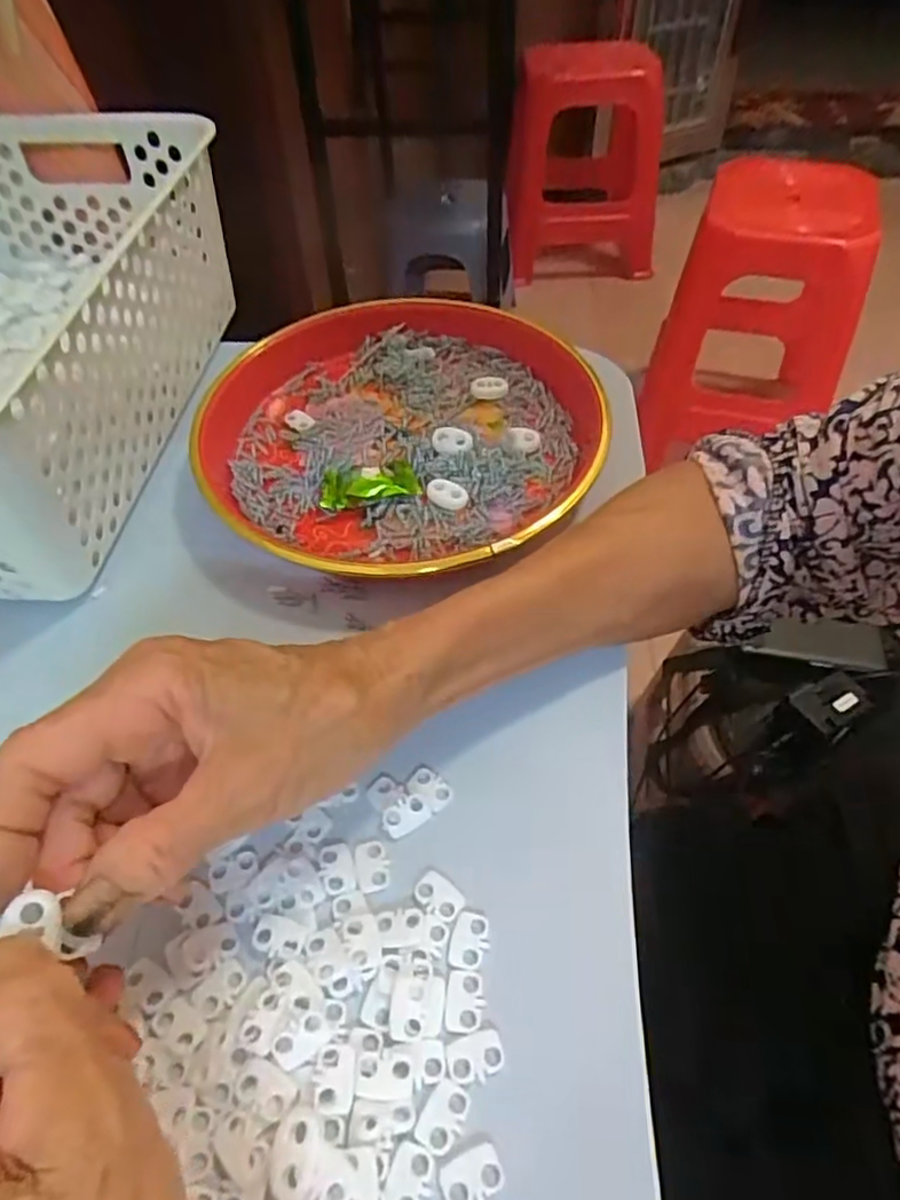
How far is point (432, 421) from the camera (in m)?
0.367
